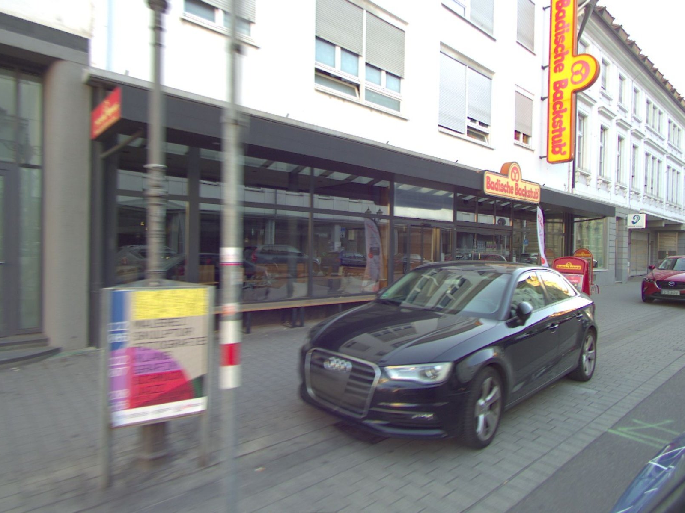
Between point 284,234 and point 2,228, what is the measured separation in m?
8.40

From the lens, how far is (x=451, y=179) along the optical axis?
8.94 meters

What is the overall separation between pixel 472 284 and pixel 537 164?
11.1 metres

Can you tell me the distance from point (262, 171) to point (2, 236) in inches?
212

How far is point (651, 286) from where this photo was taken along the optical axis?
544 inches

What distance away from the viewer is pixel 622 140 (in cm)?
2247

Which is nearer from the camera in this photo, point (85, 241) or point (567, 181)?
point (85, 241)

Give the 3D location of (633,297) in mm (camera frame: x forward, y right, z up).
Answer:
(14875, 9796, -1330)

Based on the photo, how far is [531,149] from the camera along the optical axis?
14.9 m

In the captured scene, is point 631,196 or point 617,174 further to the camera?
point 631,196

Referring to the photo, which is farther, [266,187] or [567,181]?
[567,181]

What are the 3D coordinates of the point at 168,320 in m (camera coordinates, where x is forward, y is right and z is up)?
(6.71, -2.79, -0.99)

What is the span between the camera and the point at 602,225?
21.1 m

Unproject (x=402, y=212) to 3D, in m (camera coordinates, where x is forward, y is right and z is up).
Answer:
(10.49, 1.47, 1.04)

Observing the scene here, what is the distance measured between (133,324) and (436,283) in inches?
175

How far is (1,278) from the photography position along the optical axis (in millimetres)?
5546

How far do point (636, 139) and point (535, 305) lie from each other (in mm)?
24496

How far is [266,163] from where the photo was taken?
352 inches

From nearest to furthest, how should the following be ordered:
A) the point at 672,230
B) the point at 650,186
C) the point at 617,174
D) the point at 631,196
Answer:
1. the point at 617,174
2. the point at 631,196
3. the point at 650,186
4. the point at 672,230

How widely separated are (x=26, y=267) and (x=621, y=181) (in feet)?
79.2

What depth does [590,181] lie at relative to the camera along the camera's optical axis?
18793 mm

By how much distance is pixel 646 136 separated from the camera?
80.4 feet

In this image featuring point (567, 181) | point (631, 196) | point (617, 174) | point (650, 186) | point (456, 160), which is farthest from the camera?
point (650, 186)
